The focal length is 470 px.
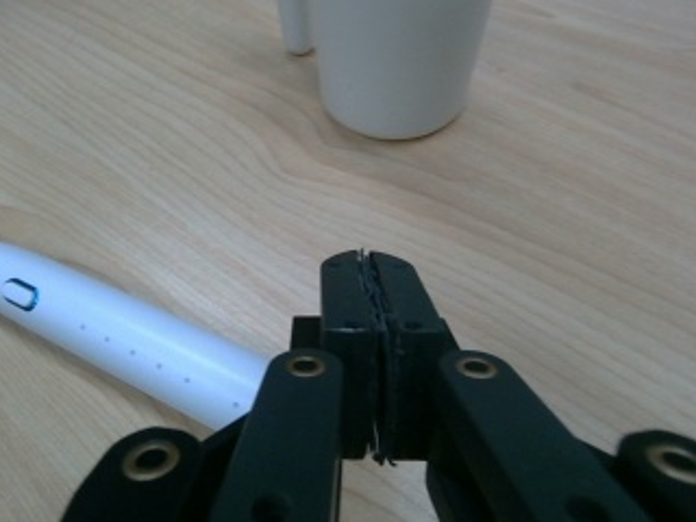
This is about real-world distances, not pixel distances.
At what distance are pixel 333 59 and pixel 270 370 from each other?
160 millimetres

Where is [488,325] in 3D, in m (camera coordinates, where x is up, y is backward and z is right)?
(-0.022, -0.164, 0.048)

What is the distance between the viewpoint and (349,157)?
0.696 feet

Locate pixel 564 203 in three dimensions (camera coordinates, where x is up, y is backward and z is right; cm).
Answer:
(2.3, -19.4, 8.7)

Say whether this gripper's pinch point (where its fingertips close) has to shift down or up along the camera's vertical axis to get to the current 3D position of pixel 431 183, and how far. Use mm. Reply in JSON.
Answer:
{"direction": "up", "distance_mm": 39}

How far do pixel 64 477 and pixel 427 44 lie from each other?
7.44 inches

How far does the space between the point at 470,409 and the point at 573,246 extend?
5.52 inches

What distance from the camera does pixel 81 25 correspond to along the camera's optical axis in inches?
11.23

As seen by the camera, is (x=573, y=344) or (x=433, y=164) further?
(x=433, y=164)

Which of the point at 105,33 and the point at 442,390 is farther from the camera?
the point at 105,33

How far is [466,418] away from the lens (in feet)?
0.203

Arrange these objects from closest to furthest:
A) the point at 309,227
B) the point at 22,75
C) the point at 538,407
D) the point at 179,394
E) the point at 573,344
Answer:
the point at 538,407, the point at 179,394, the point at 573,344, the point at 309,227, the point at 22,75

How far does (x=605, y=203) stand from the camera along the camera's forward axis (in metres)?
0.194

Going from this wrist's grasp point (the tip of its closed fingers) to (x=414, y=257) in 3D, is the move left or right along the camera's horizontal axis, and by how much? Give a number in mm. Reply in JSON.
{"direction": "right", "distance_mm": 22}

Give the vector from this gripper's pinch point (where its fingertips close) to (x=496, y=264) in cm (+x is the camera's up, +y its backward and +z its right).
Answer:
(0.5, -6.5, 5.2)

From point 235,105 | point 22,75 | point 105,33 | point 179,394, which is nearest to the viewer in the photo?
point 179,394

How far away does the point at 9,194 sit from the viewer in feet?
0.670

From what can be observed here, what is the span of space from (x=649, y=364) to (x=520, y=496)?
133mm

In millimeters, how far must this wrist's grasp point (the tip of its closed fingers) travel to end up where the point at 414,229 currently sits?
81

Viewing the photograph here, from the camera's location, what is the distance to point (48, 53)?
26.9 cm

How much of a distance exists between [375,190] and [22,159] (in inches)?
6.64

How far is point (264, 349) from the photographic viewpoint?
16.0cm

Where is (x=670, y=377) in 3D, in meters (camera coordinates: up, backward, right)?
(-0.037, -0.153, 0.101)

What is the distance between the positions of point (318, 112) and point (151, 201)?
9.0 centimetres

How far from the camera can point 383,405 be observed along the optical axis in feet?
0.260

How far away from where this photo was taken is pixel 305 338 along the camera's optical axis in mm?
85

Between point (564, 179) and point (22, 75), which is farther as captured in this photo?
point (22, 75)
